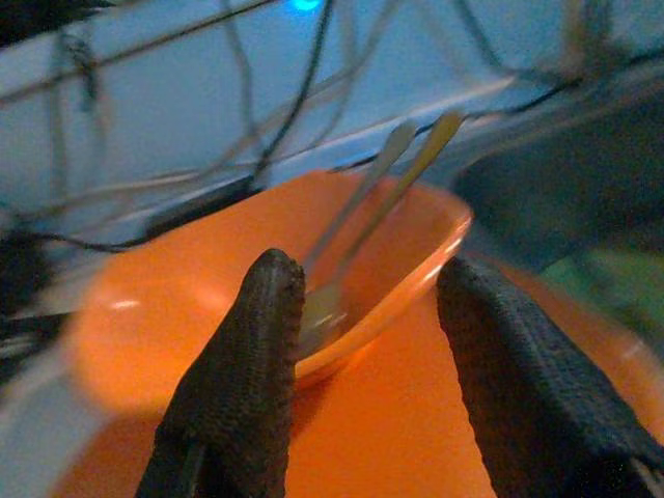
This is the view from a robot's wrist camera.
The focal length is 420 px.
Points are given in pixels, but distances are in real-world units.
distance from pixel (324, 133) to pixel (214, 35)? 15.1 cm
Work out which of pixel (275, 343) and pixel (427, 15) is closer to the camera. pixel (275, 343)
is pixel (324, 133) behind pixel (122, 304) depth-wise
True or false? true
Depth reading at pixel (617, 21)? 46.3 cm
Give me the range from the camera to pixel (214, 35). 41.8 cm
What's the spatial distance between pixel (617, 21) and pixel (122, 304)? 56.7 cm
